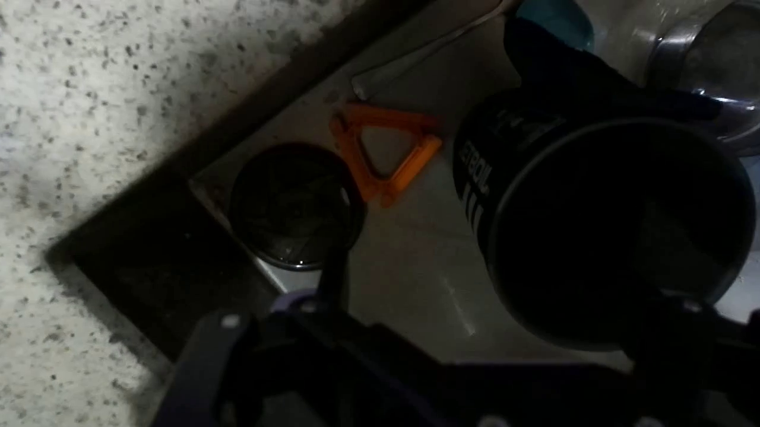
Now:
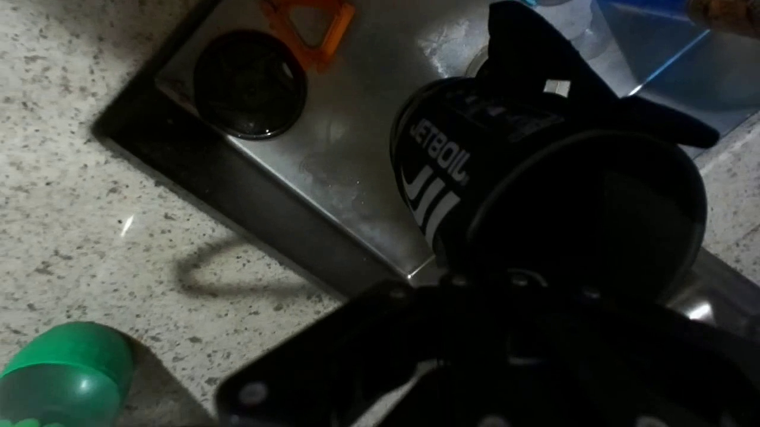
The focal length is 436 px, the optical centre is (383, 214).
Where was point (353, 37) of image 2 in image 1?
[433, 172]
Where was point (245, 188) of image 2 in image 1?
hidden
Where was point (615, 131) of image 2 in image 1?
moved
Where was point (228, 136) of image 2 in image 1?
[257, 259]
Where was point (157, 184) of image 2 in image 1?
[113, 339]
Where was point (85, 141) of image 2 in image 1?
[33, 269]
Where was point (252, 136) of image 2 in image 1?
[285, 265]
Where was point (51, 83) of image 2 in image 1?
[4, 191]
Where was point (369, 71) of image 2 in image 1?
[445, 214]
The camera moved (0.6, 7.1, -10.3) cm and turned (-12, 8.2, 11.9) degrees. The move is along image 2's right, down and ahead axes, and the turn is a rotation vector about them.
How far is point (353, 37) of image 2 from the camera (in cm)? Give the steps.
Same point in image 1: (433, 172)
Lens distortion: small
Corrected for the turn = (433, 172) rotated by (12, -8.2, -11.9) degrees = (352, 74)
Parallax in y = 74 - 37 = 37 px
Pixels from centre = 74 - 214 = -140 px
Depth = (focal length × move down - pixels from centre × move ahead) / parallax = (436 × 7.1 - (-140) × (-10.3)) / 37 = (3095.6 - 1442) / 37 = 1653.6 / 37 = 44.7 cm
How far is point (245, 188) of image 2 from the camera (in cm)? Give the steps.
Same point in image 1: hidden, so can't triangulate
Depth by eye ≈ 43.1 cm
